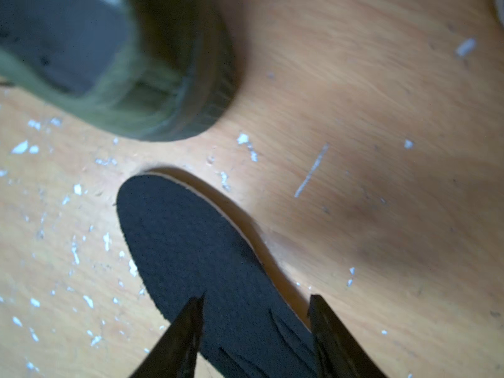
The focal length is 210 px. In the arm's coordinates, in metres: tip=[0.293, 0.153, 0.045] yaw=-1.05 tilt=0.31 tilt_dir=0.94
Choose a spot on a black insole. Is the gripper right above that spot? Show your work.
Black insole: pixel (192, 255)
Going straight down, the gripper lands at: (256, 266)
Offset right in the image ~ -0.041 m
Offset up in the image ~ 0.004 m
Image right, in the arm's axes = (cos(yaw), sin(yaw)) = (cos(-1.05), sin(-1.05)) = (0.498, -0.867)
Image up, in the arm's axes = (-sin(yaw), cos(yaw)) = (0.867, 0.498)
Move = offset right * image right + offset up * image up = -0.041 * (0.498, -0.867) + 0.004 * (0.867, 0.498) = (-0.017, 0.038) m
Target = tip + move = (0.293, 0.153) + (-0.017, 0.038) = (0.276, 0.191) m
Length of the move = sqrt((-0.017)**2 + 0.038**2) = 0.042 m
Lined up (within 0.02 m)? 0.042 >= 0.02, so no
